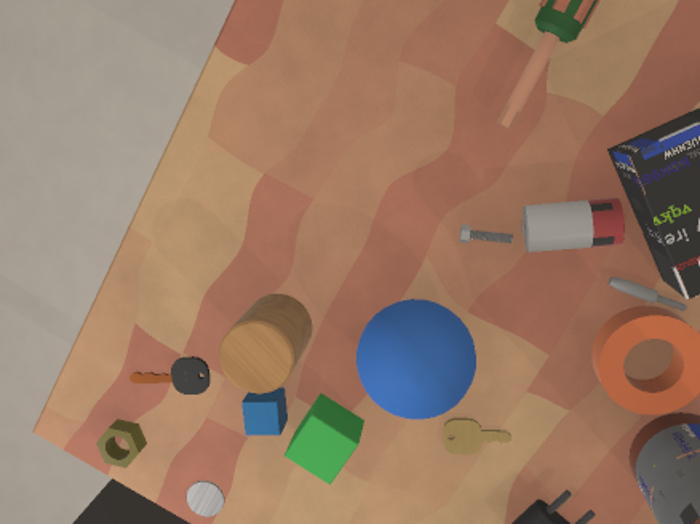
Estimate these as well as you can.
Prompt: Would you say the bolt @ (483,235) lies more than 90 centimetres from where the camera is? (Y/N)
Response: N

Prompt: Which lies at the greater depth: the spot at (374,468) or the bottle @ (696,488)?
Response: spot at (374,468)

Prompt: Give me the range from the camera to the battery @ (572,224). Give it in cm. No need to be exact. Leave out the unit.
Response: 37

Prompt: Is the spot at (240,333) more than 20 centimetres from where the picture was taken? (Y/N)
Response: Y

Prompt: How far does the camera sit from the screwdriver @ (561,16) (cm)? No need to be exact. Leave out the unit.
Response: 35

